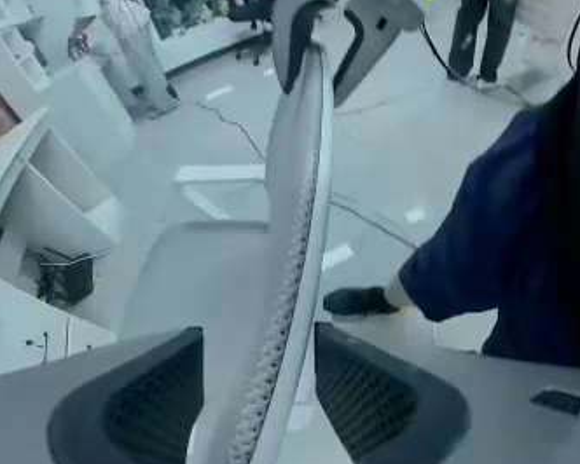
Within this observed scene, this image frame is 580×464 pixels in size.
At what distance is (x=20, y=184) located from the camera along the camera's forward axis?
75.2 cm

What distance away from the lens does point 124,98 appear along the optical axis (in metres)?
2.103

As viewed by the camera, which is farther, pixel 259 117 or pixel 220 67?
pixel 220 67

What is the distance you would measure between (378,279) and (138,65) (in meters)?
2.173

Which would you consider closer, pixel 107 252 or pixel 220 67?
pixel 107 252

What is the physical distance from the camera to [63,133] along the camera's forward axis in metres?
1.368

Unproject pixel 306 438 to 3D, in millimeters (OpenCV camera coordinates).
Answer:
(65, 625, 706)

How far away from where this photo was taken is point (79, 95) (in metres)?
1.243

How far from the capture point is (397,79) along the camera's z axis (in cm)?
159.1

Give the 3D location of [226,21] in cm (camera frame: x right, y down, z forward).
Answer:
(-64.1, -229.5, 227.7)

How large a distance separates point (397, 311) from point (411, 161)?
0.732 m

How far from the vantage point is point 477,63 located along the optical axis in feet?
4.665

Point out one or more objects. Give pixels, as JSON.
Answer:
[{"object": "thin mesh backrest", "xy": [294, 215]}]

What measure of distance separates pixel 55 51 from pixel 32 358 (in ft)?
8.675

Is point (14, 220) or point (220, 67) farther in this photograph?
point (220, 67)

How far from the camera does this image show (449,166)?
1152 millimetres

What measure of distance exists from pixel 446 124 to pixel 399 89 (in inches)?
17.09

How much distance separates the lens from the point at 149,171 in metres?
1.538
